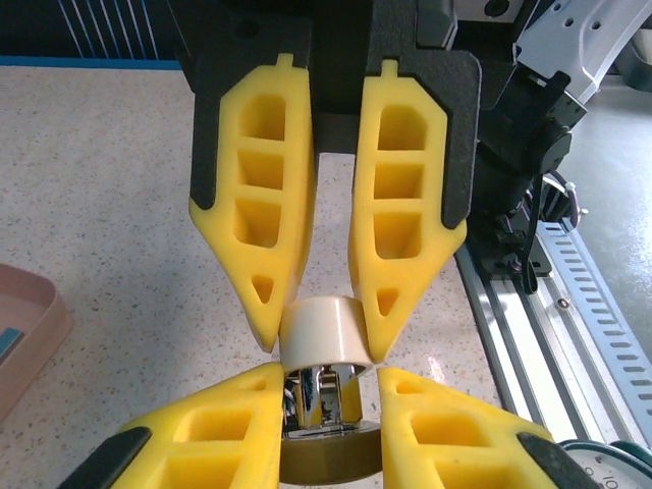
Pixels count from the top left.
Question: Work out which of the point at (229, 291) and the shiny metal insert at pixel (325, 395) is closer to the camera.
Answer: The shiny metal insert at pixel (325, 395) is nearer the lens.

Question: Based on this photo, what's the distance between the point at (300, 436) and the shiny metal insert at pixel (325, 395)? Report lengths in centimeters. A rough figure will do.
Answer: About 1 cm, straight-line.

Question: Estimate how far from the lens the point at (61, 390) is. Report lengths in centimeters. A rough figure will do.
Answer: Roughly 28 cm from the viewpoint.

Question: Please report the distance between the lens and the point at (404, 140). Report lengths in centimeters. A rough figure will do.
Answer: Roughly 10 cm.

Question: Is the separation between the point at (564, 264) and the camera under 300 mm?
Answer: No.

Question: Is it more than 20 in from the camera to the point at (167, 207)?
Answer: No.

